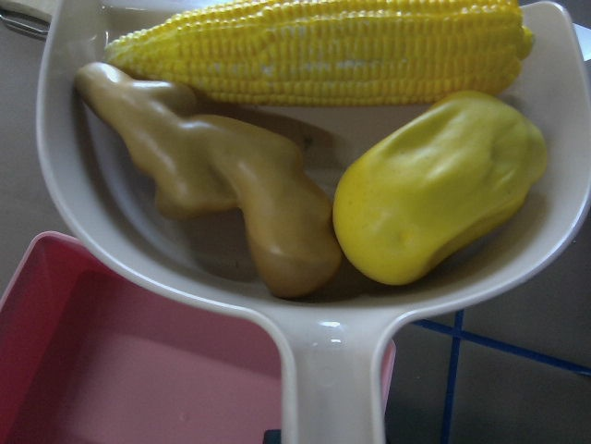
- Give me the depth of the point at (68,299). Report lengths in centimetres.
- 43.8 centimetres.
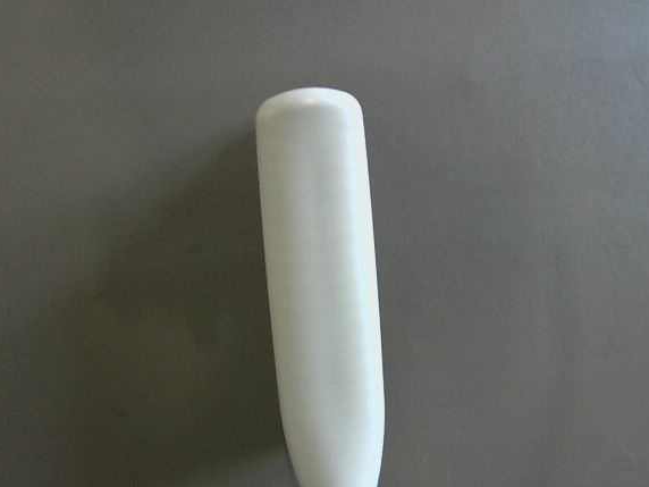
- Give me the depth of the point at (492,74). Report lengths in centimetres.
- 24.4 centimetres.
